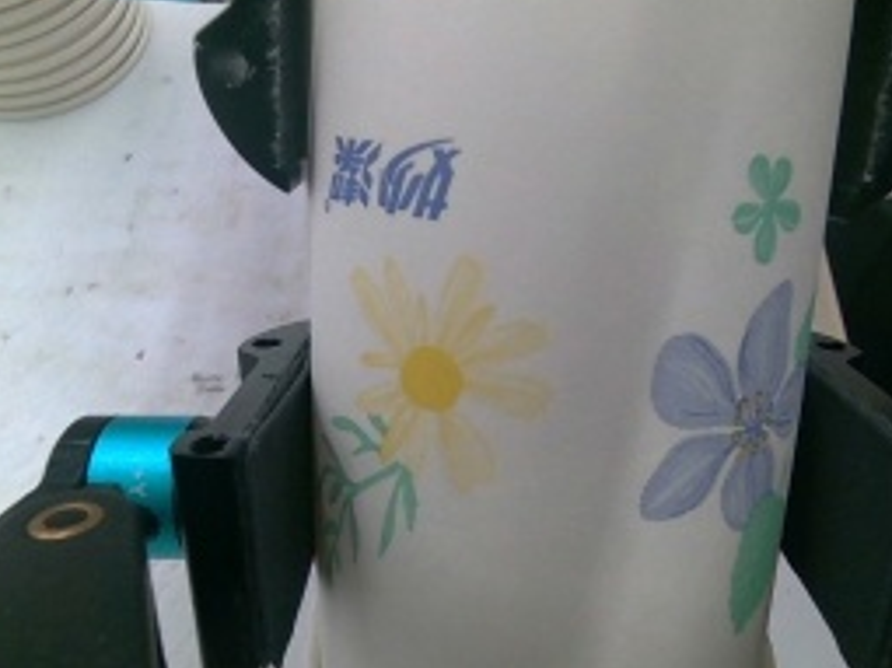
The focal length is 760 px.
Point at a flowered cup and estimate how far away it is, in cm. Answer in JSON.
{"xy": [578, 96], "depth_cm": 5.6}
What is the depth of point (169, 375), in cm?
20.1
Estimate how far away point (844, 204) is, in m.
0.086
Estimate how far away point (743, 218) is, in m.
0.061
